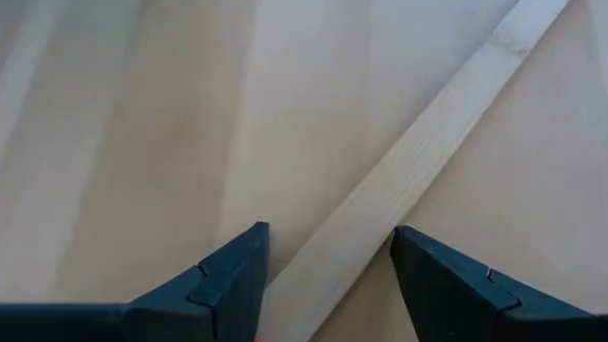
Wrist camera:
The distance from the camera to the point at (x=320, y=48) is 5.0 inches.
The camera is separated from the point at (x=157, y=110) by 4.7 inches.
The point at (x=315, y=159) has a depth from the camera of 4.6 inches.
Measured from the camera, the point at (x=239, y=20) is 5.1 inches away.
